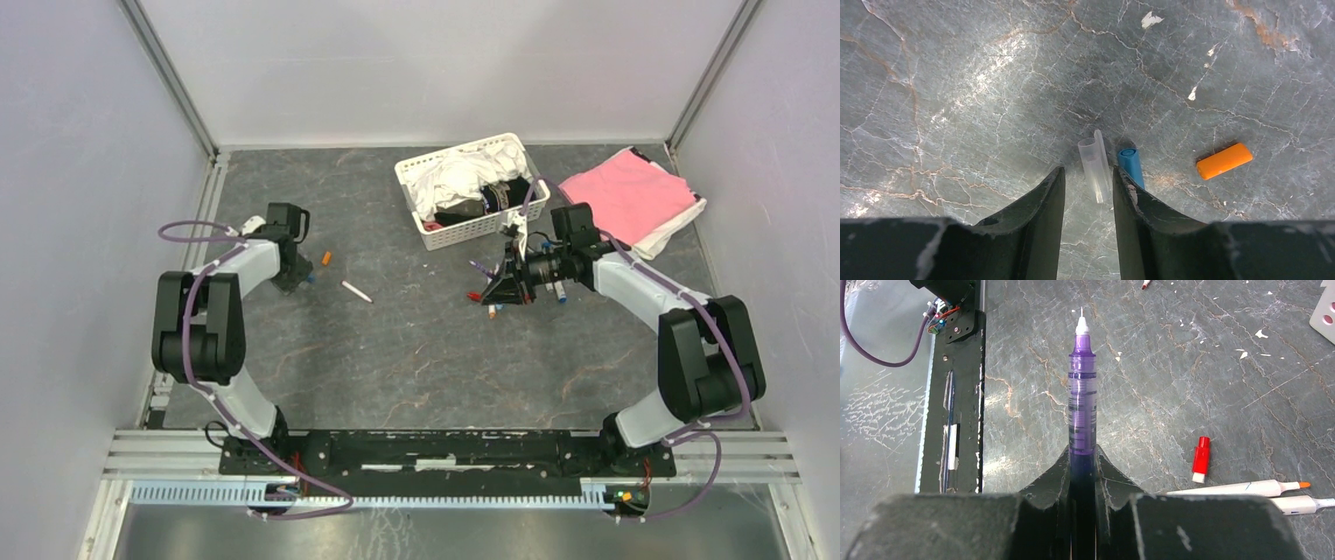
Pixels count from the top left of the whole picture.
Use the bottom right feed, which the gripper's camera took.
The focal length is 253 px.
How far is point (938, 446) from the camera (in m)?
0.38
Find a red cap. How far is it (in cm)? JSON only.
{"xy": [1201, 459], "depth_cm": 22.0}
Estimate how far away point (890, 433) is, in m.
0.45
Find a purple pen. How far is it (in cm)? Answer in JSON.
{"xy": [1081, 396], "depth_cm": 9.5}
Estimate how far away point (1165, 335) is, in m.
0.28
